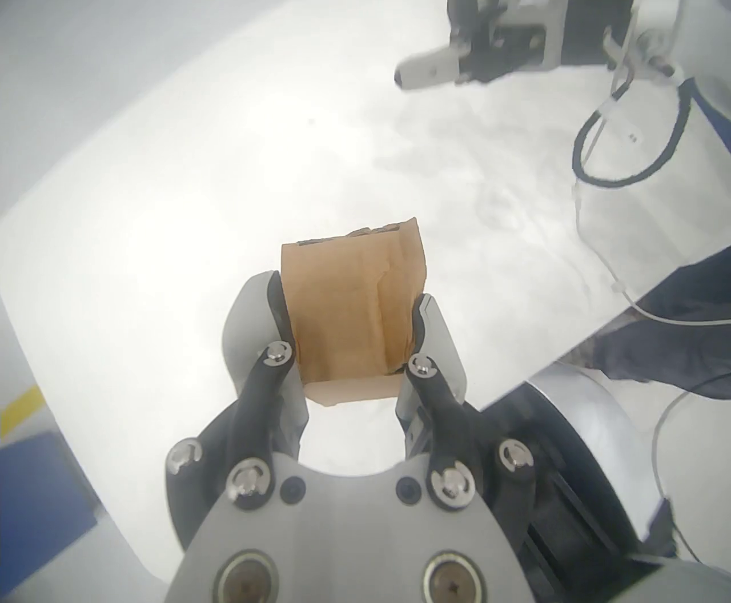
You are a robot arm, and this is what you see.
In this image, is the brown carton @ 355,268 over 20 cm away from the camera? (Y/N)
N

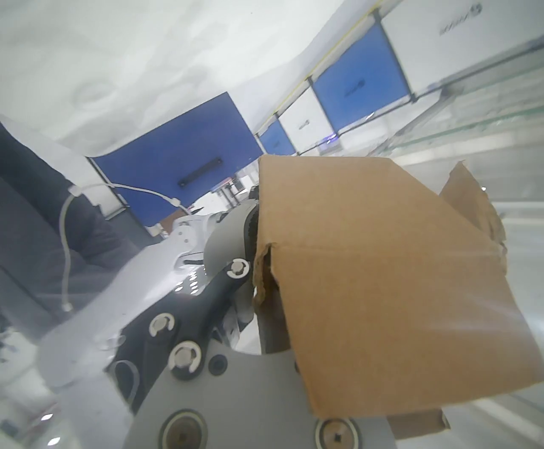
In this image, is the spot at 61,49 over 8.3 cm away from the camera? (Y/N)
Y

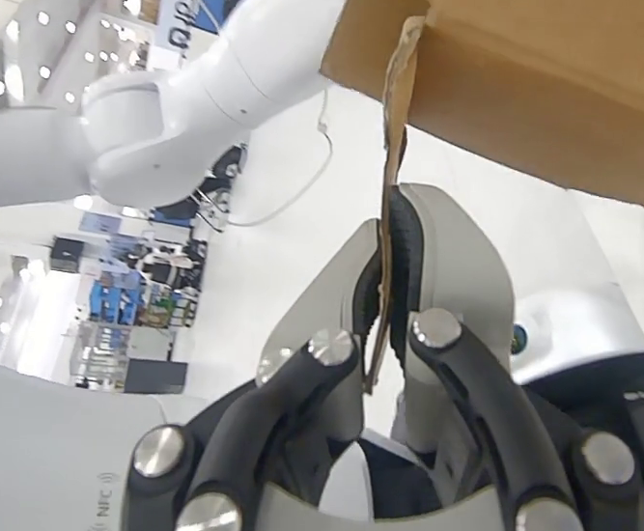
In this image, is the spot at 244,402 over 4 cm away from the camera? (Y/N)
Y

